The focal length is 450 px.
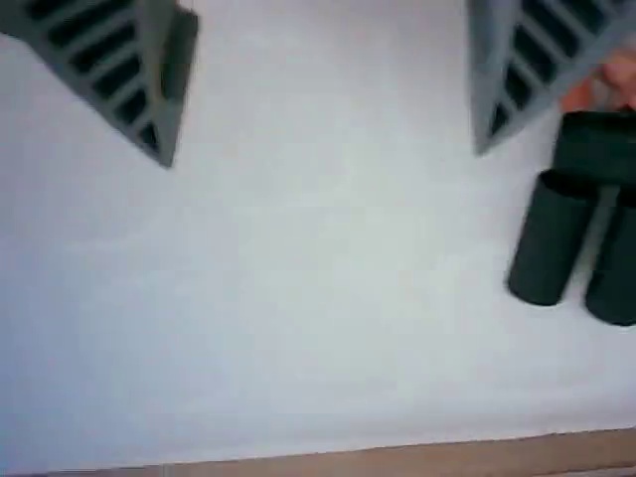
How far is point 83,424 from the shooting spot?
203 mm

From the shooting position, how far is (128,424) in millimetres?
207

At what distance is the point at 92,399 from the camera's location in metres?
0.206

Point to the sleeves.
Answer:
(553,239)
